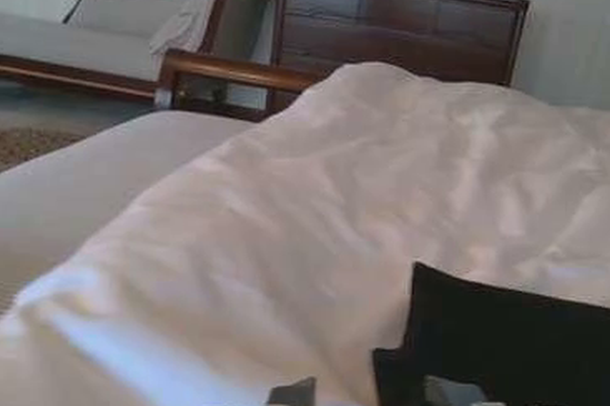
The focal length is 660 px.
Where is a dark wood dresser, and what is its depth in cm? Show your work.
Pixel: (441, 32)
Edges: (276, 13), (518, 48)
Apparent span = √((518 - 276)² + (48 - 13)²) = 245 px
Actual span ≈ 115.0 cm
Distance from the camera = focal length · actual span / apparent span = 660 · 115.0 / 245 = 309.8 cm
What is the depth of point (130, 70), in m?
3.012
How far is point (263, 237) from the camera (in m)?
0.437
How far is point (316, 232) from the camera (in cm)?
48.6
